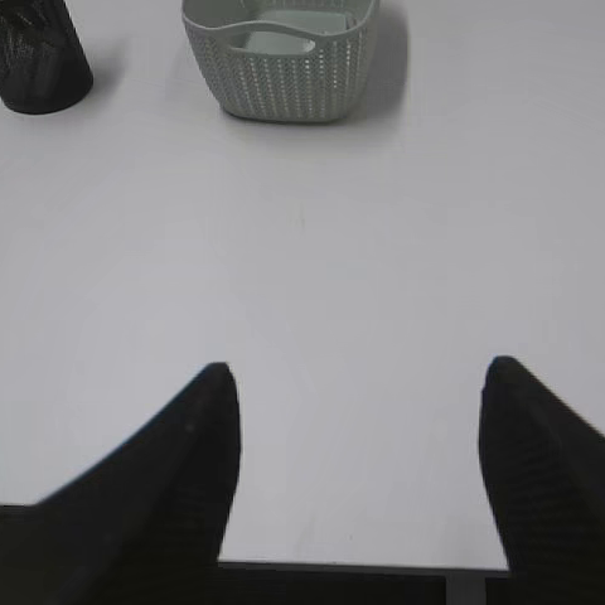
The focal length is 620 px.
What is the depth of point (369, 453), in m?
0.342
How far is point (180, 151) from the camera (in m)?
0.495
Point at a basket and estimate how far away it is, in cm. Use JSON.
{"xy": [279, 59], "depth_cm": 46.0}
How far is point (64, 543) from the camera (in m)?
0.066
